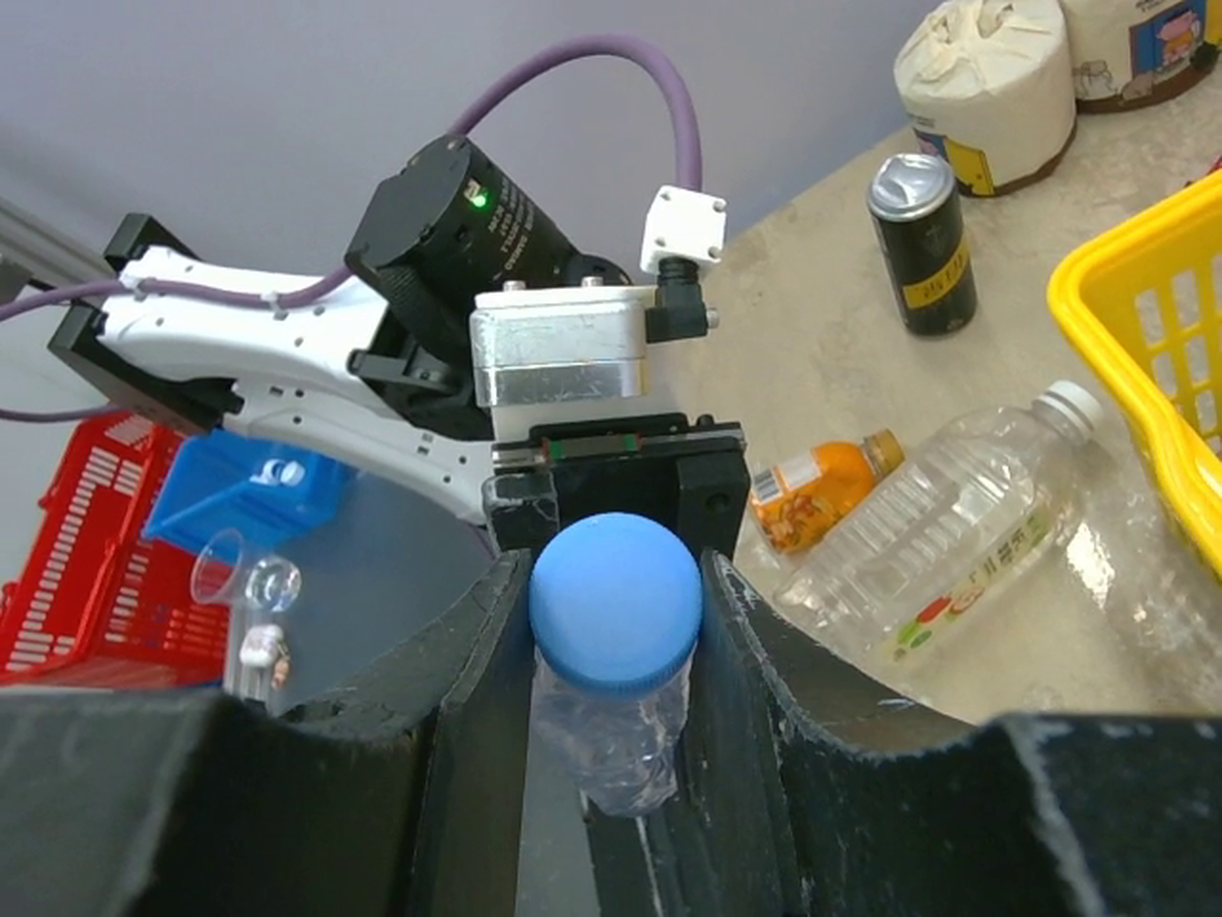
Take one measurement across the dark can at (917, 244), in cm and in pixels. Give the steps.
True span ≈ 5.6 cm
Edge pixels: (882, 251), (965, 236)
Apparent span = √((965 - 882)² + (251 - 236)²) = 84 px
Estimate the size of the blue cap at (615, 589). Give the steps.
True span ≈ 3.2 cm
Edge pixels: (615, 514), (615, 694)
Apparent span = 694 - 514 = 180 px
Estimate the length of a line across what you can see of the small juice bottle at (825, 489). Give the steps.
True span ≈ 11.5 cm
Edge pixels: (758, 523), (901, 451)
Apparent span = √((901 - 758)² + (523 - 451)²) = 160 px
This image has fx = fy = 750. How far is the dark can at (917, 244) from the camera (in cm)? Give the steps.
Depth = focal length × true span / apparent span = 750 × 5.6 / 84 = 50.0 cm
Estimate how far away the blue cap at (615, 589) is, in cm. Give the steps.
Depth = focal length × true span / apparent span = 750 × 3.2 / 180 = 13.3 cm
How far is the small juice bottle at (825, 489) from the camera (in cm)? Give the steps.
Depth = focal length × true span / apparent span = 750 × 11.5 / 160 = 53.9 cm
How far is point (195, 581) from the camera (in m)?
0.862
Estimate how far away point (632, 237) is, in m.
0.773
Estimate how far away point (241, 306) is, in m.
0.387
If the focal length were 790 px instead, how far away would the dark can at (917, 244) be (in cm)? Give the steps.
Depth = focal length × true span / apparent span = 790 × 5.6 / 84 = 52.7 cm
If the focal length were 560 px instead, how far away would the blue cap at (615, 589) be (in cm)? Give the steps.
Depth = focal length × true span / apparent span = 560 × 3.2 / 180 = 10.0 cm
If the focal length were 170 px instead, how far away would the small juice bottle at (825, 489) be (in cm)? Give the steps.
Depth = focal length × true span / apparent span = 170 × 11.5 / 160 = 12.2 cm
